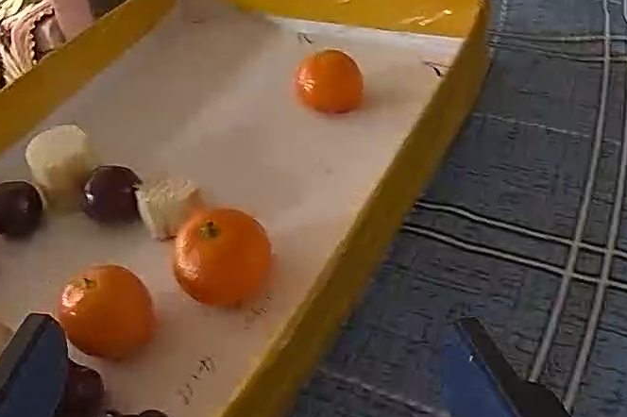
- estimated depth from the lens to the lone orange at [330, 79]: 11 inches
